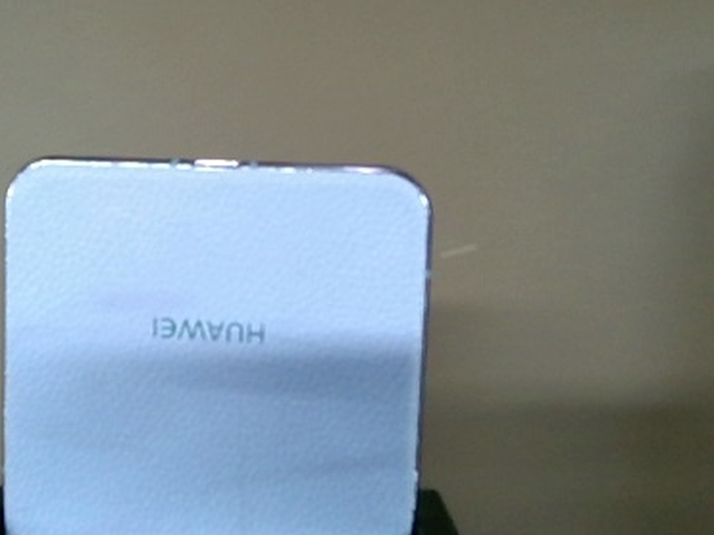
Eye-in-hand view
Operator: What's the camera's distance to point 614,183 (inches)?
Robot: 13.3 inches
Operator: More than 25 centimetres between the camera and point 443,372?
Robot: Yes
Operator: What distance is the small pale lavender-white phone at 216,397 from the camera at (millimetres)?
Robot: 129 millimetres
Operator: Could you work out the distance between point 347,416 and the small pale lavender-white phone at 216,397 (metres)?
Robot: 0.023 metres
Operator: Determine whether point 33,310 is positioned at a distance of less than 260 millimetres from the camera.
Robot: Yes
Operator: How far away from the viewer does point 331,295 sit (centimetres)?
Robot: 13.0 centimetres
